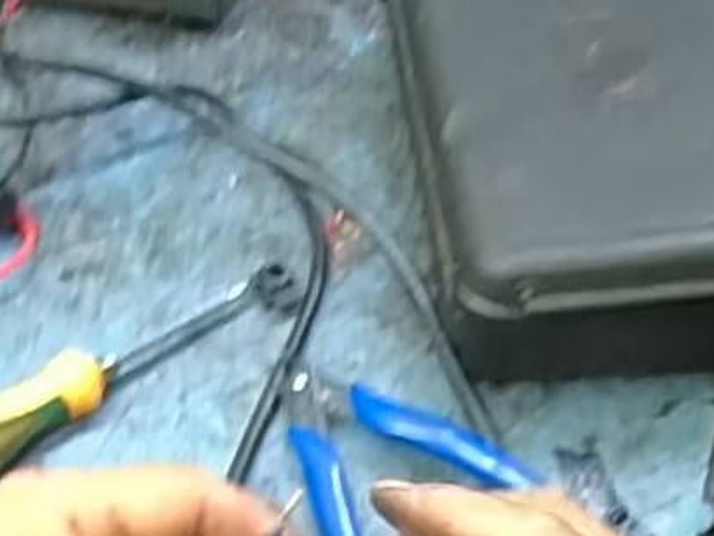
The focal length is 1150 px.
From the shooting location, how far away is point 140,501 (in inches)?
11.84

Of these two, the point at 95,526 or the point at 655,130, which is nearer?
the point at 95,526

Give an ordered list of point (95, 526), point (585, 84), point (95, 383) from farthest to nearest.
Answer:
point (585, 84)
point (95, 383)
point (95, 526)

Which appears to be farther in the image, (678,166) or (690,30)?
(690,30)

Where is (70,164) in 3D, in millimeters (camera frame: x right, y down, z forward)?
(-130, -47, 526)

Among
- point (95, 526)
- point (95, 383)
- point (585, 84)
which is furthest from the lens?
point (585, 84)

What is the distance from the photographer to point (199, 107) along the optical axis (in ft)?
1.656

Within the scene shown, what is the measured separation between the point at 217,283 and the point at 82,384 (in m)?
0.082

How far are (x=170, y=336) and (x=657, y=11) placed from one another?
252mm

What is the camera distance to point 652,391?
1.499 feet

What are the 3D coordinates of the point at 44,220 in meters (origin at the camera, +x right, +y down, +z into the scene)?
(-0.134, -0.020, 0.495)

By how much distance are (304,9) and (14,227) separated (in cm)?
21.2

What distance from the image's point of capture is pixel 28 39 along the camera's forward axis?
0.580 m

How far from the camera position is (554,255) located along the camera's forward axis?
1.336ft

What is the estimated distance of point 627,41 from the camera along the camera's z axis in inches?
19.34

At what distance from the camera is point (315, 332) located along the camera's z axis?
1.522 ft

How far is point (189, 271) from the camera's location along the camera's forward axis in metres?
0.484

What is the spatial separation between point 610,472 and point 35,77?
1.080 feet

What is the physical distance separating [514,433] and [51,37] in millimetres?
313

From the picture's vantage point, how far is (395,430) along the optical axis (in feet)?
1.401

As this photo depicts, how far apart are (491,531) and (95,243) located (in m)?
0.257

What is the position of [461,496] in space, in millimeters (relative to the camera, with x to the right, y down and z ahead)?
(27, 60, 300)

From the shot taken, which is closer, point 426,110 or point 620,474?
point 620,474
